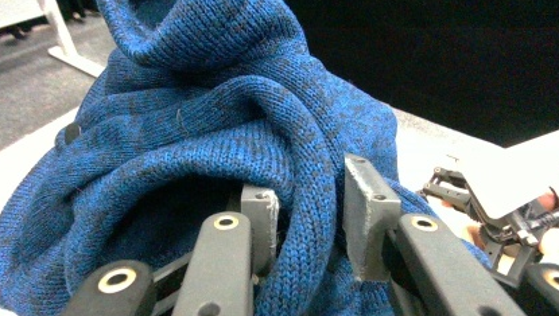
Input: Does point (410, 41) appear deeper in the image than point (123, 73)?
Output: yes
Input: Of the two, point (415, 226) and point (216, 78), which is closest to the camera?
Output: point (415, 226)
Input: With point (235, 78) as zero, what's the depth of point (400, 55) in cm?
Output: approx. 106.5 cm
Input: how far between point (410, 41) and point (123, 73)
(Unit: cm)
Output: approx. 121.1 cm
